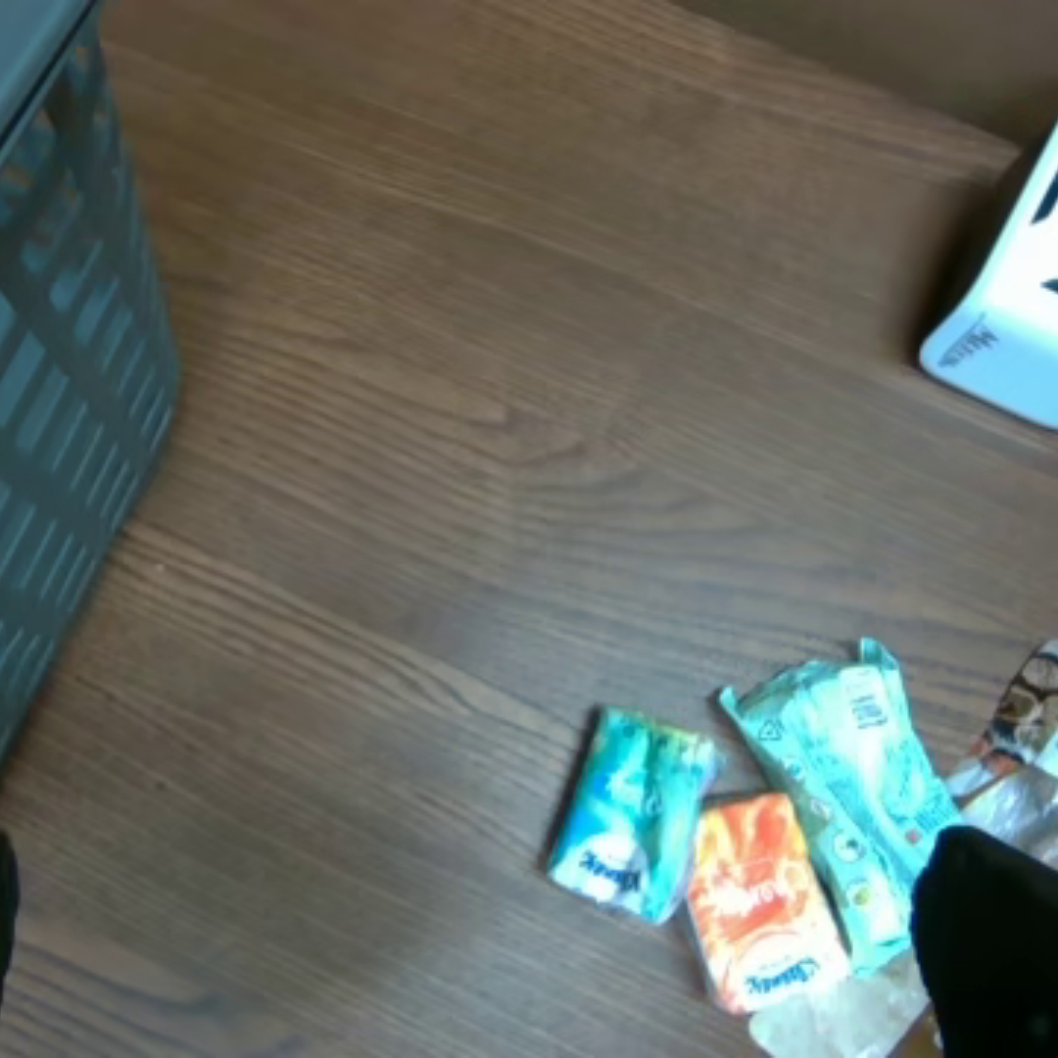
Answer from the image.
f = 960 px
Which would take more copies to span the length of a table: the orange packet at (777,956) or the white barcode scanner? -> the orange packet
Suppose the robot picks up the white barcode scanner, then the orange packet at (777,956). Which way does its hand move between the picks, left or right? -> left
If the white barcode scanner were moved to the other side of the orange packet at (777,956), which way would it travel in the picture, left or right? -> left
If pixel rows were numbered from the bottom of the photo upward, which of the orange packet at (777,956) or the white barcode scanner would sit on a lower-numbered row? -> the orange packet
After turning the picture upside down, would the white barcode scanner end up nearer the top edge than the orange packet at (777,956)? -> no
